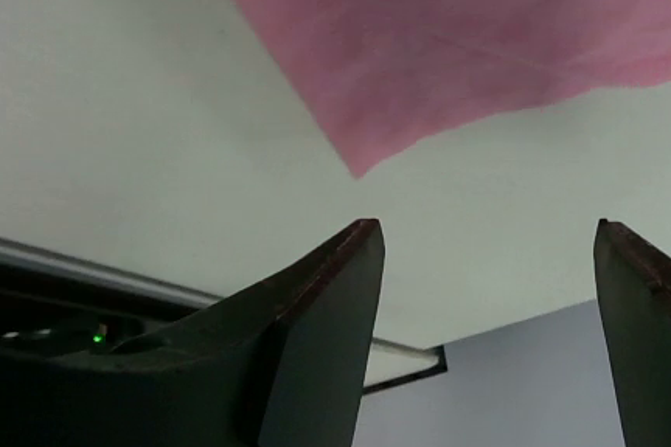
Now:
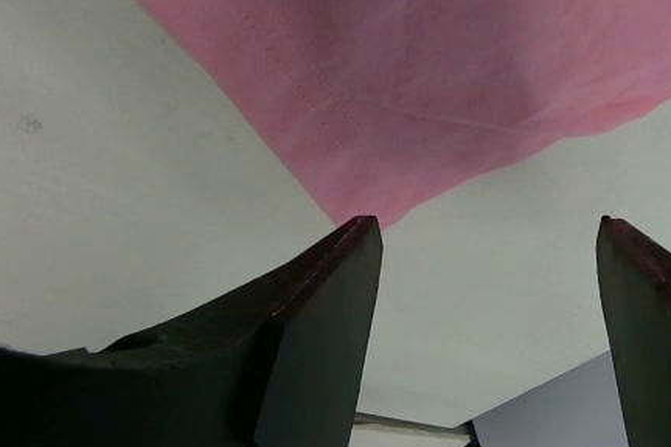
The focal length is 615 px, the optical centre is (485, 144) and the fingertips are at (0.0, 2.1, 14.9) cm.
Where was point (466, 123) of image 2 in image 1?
[500, 54]
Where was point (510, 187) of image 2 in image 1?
[534, 128]
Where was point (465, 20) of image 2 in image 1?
out of view
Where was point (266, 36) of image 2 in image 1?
out of view
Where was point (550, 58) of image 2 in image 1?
out of view
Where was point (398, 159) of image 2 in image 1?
[415, 83]
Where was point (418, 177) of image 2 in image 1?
[435, 105]
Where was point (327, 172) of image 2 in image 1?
[331, 88]
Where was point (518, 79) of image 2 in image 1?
[567, 13]
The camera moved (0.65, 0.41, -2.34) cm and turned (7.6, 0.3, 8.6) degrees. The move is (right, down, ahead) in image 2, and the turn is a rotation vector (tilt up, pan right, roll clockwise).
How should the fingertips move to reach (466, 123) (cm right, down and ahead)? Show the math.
Same point in image 1: (500, 54)
Lens distortion: small
With the camera's turn undone = (500, 54) rotated by (-7.6, -0.3, -8.6) degrees = (489, 135)
Shift in x = 489 - 466 = 23 px
Pixels from centre = 489 - 485 = 4 px
Depth = (focal length * move right - pixels from centre * move ahead) / shift = (615 * 0.65 - 4 * (-2.34)) / 23 = (399.75 - (-9.36)) / 23 = 409.11 / 23 = 17.8 cm
Right of the camera = (x - centre x) * depth / focal length = (466 - 485) * 17.8 / 615 = -0.5 cm
Down from the camera = (y - centre y) * depth / focal length = (123 - 144) * 17.8 / 615 = -0.6 cm
From the fingertips = (right, down, depth) - fingertips = (-0.5, -0.6, 17.8) - (0.0, 2.1, 14.9) = (-0.5, -2.7, 2.9) cm
Between the fingers? no
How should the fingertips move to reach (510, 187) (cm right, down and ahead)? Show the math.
Same point in image 1: (534, 128)
Lens distortion: small
With the camera's turn undone = (534, 128) rotated by (-7.6, -0.3, -8.6) degrees = (534, 203)
Shift in x = 534 - 510 = 24 px
Pixels from centre = 534 - 485 = 49 px
Depth = (focal length * move right - pixels from centre * move ahead) / shift = (615 * 0.65 - 49 * (-2.34)) / 24 = (399.75 - (-114.66)) / 24 = 514.41 / 24 = 21.4 cm
Right of the camera = (x - centre x) * depth / focal length = (510 - 485) * 21.4 / 615 = 0.9 cm
Down from the camera = (y - centre y) * depth / focal length = (187 - 144) * 21.4 / 615 = 1.5 cm
From the fingertips = (right, down, depth) - fingertips = (0.9, 1.5, 21.4) - (0.0, 2.1, 14.9) = (0.9, -0.6, 6.5) cm
Between the fingers? no
